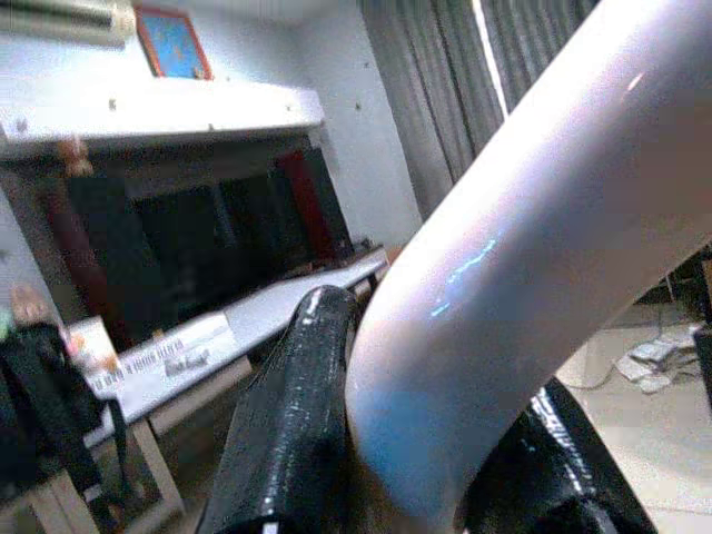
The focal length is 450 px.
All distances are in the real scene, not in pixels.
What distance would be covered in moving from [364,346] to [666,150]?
1.79 inches

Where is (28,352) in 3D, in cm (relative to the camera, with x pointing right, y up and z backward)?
(-61.2, -16.5, -84.2)

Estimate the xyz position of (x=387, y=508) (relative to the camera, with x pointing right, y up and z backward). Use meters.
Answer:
(0.004, -0.033, -0.061)

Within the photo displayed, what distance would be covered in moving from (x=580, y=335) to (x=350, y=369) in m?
0.033

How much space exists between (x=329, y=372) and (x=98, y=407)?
1087 millimetres

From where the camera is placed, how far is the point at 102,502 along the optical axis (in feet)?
2.807

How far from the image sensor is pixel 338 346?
0.234ft

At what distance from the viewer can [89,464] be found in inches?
33.58

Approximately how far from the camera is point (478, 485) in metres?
0.062

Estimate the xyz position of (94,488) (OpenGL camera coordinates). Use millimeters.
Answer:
(-491, -423, -846)

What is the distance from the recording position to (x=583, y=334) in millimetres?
64

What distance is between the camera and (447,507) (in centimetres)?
6.1

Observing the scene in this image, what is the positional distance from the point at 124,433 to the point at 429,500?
42.42 inches

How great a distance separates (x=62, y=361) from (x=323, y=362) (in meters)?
1.045

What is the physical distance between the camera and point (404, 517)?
61 mm

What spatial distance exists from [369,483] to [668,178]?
0.182 feet

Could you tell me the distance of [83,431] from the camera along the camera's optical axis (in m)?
0.899

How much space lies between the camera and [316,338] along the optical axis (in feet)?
0.234
